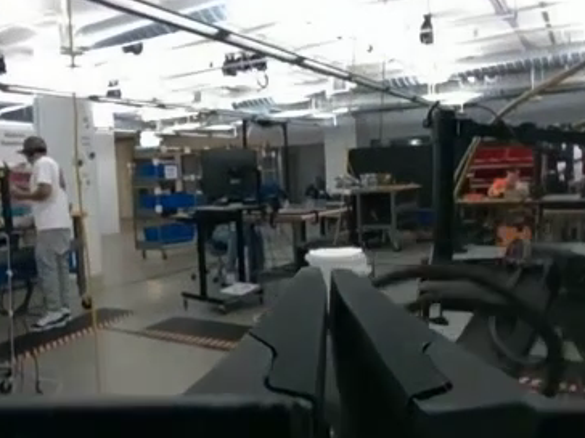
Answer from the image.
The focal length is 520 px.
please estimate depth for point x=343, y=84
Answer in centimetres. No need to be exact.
Close to 586 centimetres.

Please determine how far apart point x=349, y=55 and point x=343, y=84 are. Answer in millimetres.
I'd say 397 millimetres.

